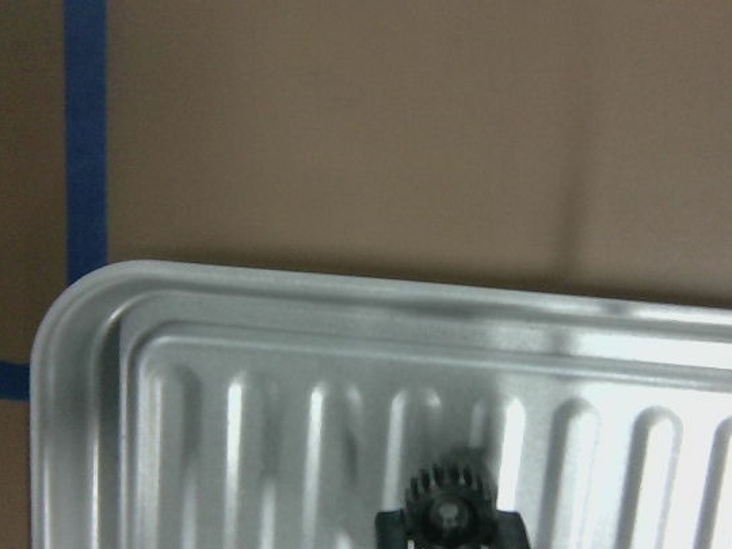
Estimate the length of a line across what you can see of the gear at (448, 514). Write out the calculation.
Physical span ≈ 2.1 cm
Opposite edges: (404, 514), (494, 514)
Apparent span = 494 − 404 = 90 px
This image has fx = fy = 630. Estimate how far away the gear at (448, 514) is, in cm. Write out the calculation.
Distance = focal length × physical span ÷ apparent span = 630 × 2.1 ÷ 90 = 14.7 cm
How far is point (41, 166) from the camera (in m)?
0.152
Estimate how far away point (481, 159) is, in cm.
15.0
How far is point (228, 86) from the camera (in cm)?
14.8
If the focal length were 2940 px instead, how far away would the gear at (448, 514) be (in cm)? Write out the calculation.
Distance = focal length × physical span ÷ apparent span = 2940 × 2.1 ÷ 90 = 68.6 cm
